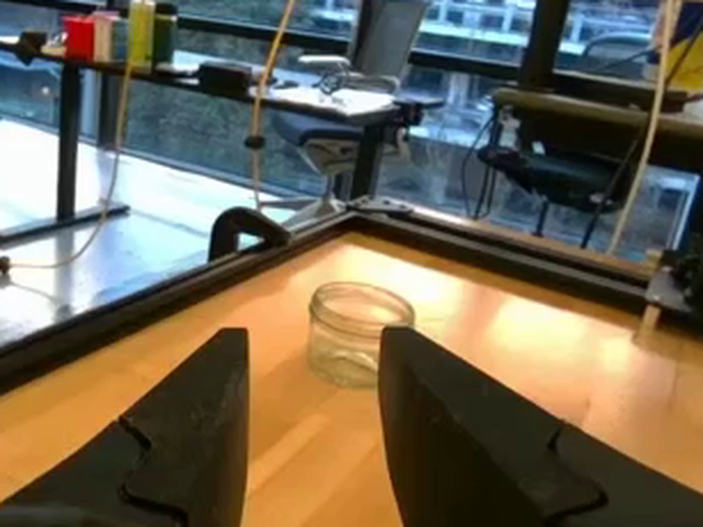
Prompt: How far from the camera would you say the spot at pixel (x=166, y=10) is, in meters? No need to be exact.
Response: 2.33 m

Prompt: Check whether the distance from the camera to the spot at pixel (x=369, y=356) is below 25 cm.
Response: No

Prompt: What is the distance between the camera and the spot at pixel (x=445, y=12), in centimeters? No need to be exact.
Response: 333 cm

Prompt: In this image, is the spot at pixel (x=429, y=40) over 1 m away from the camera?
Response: Yes

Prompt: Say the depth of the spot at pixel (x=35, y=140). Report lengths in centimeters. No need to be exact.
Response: 412 cm

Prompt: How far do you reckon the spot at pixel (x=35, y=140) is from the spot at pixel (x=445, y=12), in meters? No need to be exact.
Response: 2.43 m

